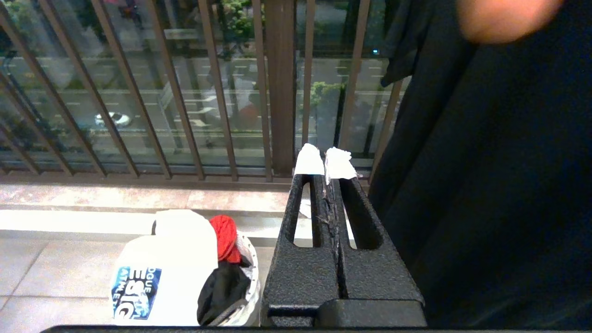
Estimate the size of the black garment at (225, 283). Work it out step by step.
Actual size ≈ 14.6 cm
Edge pixels: (198, 304), (242, 271)
Apparent size = √((242 − 198)² + (304 − 271)²) = 55 px
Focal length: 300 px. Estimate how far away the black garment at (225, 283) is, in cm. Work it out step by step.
Distance = focal length × actual size ÷ apparent size = 300 × 14.6 ÷ 55 = 79.6 cm
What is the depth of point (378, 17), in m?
0.728
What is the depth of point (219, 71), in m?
0.844
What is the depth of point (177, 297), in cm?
81.5
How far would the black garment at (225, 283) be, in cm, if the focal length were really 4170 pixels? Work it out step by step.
Distance = focal length × actual size ÷ apparent size = 4170 × 14.6 ÷ 55 = 1106.9 cm
